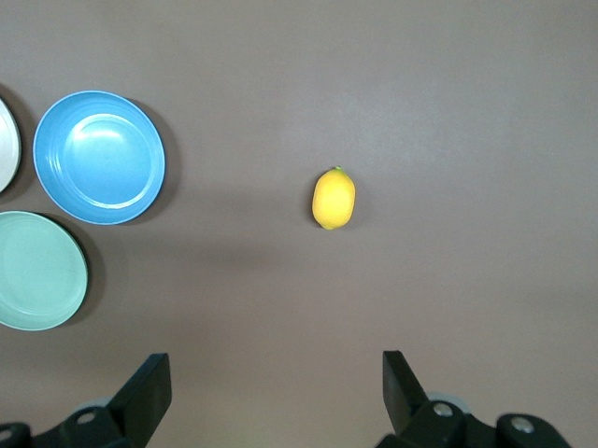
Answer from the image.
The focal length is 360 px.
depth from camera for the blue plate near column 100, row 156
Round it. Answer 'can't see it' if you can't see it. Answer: 55 cm
